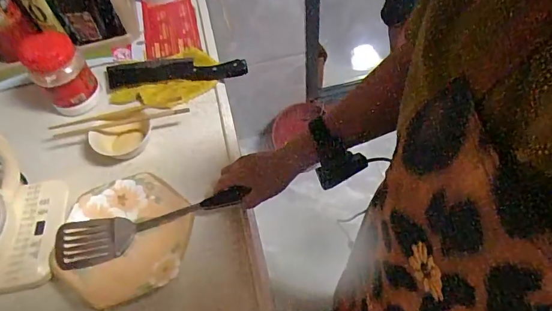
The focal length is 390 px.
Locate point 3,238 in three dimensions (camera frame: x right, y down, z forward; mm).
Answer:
(-416, 126, 590)

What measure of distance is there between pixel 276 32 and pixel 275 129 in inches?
14.98

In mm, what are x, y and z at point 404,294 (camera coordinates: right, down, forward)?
(99, 107, 298)

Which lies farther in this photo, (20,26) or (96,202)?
(20,26)

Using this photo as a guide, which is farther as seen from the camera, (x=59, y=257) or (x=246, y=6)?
(x=246, y=6)

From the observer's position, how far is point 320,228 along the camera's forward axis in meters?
1.400

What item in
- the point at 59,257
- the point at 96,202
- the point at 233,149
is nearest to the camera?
the point at 59,257

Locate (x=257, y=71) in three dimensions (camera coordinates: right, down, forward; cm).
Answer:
(-6.7, -30.8, 142.5)

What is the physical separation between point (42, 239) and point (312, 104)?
1.153 meters

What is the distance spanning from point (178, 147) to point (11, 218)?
0.282 m

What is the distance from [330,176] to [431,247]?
296 mm

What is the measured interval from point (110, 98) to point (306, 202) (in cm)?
79.3

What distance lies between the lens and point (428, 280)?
26.1 cm

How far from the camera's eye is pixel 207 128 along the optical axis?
0.725 m

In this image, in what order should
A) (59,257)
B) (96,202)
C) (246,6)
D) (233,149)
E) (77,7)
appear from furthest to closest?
(246,6), (77,7), (233,149), (96,202), (59,257)

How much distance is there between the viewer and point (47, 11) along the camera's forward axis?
79.7cm

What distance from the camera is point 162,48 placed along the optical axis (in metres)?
0.889

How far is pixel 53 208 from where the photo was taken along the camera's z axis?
623 millimetres

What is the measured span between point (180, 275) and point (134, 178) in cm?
18.8

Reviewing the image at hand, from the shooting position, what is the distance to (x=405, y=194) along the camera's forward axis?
0.915ft

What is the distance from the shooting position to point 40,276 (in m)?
0.563

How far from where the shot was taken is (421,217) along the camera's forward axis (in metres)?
0.259
